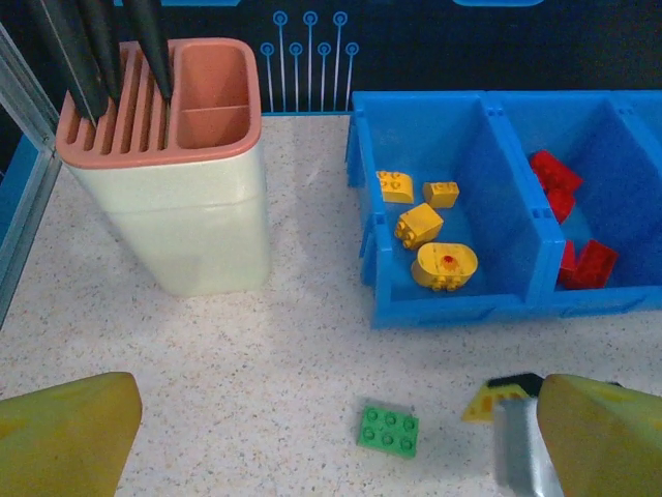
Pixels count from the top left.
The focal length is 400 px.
Which way should a virtual pan shift the view, right or left, so that the blue plastic tray near (472, 139) drifts toward the centre? Format: JSON
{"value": "right"}
Which way does the blue plastic tray near (472, 139) travel if it's shoved outward, away from the photo's middle, left or right? Format: JSON
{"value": "right"}
